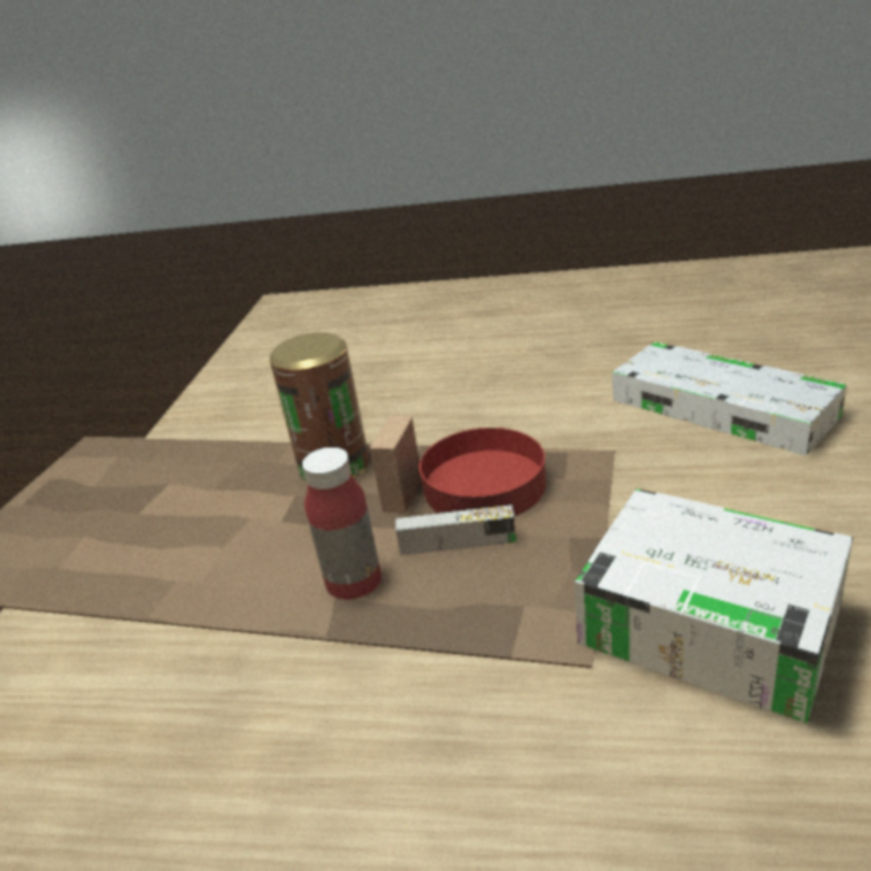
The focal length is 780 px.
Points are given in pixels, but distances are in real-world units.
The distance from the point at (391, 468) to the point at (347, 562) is 101 mm.
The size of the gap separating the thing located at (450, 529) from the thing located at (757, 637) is 82 mm.
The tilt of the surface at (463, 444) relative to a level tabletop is 88°.
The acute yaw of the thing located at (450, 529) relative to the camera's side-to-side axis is 1°.
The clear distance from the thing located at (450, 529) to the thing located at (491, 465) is 14 mm.
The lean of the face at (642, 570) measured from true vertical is 90°.
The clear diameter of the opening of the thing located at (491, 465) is 102 mm.
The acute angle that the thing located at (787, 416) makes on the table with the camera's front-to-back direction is 42°.
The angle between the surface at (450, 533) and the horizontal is 90°.
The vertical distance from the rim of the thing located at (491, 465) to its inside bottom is 24 mm.
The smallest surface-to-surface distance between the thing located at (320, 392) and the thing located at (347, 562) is 107 mm.
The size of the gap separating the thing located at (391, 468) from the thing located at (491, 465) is 4 mm.
